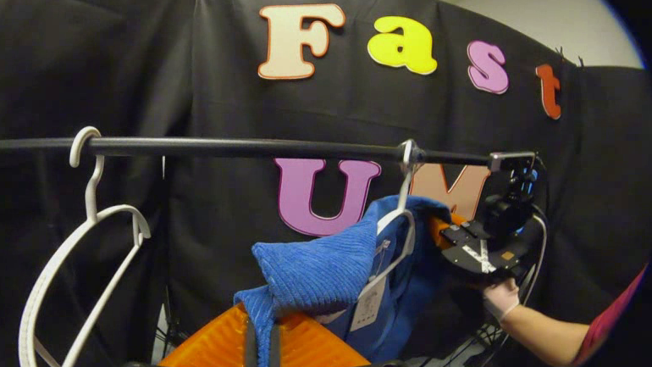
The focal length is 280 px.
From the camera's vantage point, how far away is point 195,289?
2.764 ft

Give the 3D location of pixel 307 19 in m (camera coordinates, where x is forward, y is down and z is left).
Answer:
(0.721, -0.594, 0.024)

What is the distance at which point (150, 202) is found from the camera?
65.5 cm

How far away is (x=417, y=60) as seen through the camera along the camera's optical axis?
75.3 cm

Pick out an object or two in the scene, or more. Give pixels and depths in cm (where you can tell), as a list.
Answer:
- rail (245, 146): 21.0 cm
- blue garment (323, 275)
- empty hanger (80, 268)
- white hanger (398, 238)
- pale tag (367, 303)

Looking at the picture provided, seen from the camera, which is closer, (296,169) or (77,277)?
(77,277)

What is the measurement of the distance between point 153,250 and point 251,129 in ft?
1.731

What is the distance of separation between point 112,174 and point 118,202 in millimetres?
88

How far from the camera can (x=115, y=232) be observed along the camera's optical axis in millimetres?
505

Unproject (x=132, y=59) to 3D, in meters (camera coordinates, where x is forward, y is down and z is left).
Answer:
(0.489, -0.368, 0.470)

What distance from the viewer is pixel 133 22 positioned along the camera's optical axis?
444 millimetres

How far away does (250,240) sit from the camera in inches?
32.59

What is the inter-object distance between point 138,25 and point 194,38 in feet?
0.797

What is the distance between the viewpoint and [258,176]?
0.793 metres

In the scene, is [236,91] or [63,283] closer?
[63,283]

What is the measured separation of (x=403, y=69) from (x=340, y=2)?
1.071 feet

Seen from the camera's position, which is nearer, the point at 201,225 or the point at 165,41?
the point at 165,41

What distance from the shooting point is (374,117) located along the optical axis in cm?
77.5
